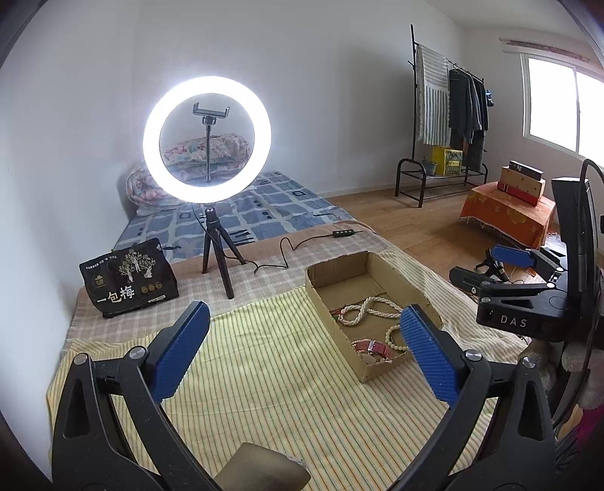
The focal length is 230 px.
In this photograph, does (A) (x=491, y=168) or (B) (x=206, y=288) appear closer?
(B) (x=206, y=288)

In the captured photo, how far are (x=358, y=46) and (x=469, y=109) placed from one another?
3.835 ft

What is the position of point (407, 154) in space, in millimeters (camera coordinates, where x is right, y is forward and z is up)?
(1095, 2151, 879)

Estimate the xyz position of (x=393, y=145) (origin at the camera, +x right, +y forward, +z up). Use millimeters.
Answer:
(892, 2040, 916)

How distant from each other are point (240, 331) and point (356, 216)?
55.18 inches

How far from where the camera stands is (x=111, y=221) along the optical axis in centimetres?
77.2

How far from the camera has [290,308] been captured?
0.458 meters

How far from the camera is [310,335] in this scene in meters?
0.396

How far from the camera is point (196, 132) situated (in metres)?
1.336

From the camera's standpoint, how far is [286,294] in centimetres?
49.5

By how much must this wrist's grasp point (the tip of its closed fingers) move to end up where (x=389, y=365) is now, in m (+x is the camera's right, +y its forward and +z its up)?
(0.130, 0.163, -0.155)

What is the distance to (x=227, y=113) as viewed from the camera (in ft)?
1.194

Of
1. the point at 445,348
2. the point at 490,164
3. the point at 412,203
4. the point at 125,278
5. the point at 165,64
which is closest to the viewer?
the point at 445,348

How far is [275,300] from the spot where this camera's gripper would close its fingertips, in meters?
0.366

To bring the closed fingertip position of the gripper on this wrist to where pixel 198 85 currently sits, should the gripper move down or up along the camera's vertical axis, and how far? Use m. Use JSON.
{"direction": "up", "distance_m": 0.309}

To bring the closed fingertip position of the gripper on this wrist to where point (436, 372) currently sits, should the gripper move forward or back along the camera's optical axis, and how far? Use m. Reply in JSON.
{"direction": "back", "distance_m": 0.060}

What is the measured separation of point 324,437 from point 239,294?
14.09 inches

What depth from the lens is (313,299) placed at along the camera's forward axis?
0.450 metres

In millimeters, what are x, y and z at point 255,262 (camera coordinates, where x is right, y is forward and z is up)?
(-126, 614, -65)

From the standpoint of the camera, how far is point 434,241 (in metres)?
1.303

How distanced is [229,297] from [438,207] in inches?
76.40

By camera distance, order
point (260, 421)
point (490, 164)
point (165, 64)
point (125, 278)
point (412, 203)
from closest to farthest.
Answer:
point (260, 421) → point (125, 278) → point (165, 64) → point (412, 203) → point (490, 164)

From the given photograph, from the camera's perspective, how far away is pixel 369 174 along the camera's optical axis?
2.092 metres

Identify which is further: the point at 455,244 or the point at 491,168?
the point at 491,168

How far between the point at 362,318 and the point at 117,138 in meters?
1.372

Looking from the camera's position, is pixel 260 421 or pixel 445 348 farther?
pixel 260 421

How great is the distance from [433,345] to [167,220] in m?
1.120
